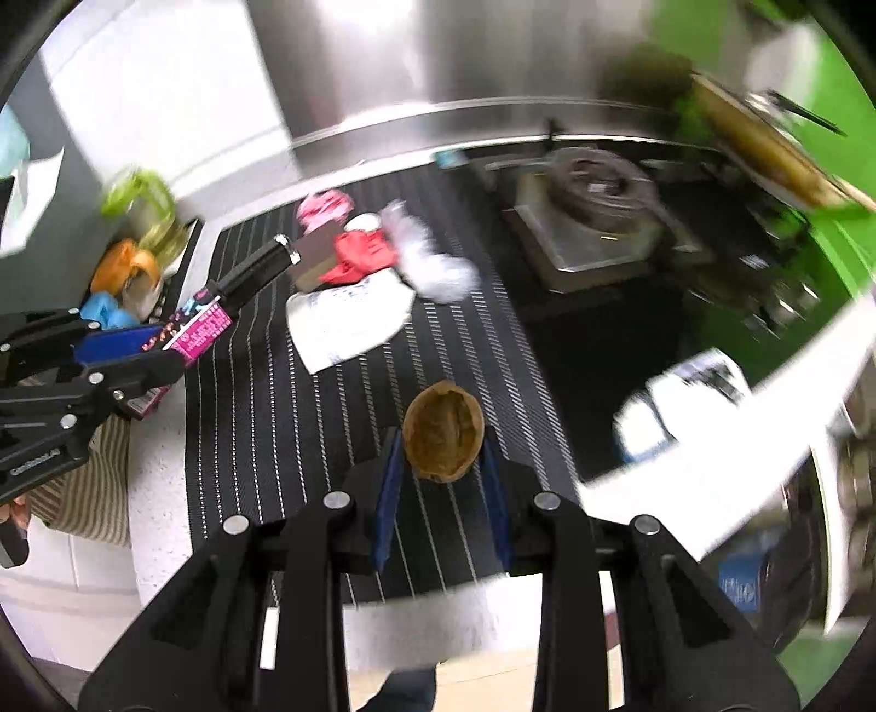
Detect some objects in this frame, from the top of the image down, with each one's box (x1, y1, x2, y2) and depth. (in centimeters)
- gas stove: [470, 141, 817, 330], 28.8 cm
- striped cloth: [186, 166, 576, 603], 23.2 cm
- red crumpled wrapper: [296, 189, 354, 234], 31.2 cm
- clear plastic bag: [381, 200, 480, 303], 24.0 cm
- red crumpled wrapper: [320, 230, 397, 285], 25.2 cm
- white plastic packet: [286, 268, 415, 374], 23.7 cm

